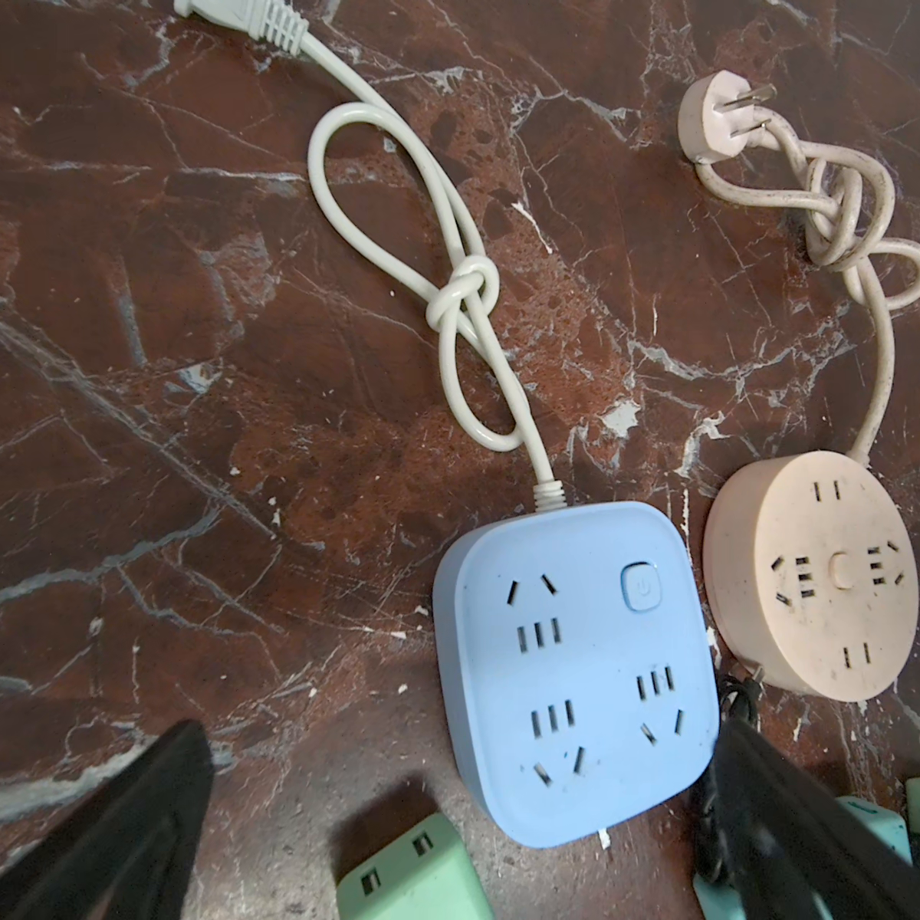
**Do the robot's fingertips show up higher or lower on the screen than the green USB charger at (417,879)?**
Higher

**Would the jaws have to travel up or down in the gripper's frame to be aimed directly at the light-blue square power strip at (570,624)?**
Down

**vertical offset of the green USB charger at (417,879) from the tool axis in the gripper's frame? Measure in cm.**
Down 8.6 centimetres

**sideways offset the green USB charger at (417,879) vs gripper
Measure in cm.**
Left 1.3 centimetres

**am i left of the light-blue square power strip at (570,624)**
Yes

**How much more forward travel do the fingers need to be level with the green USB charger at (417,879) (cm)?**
About 2.4 centimetres

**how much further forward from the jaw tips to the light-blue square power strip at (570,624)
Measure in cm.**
About 7.3 centimetres

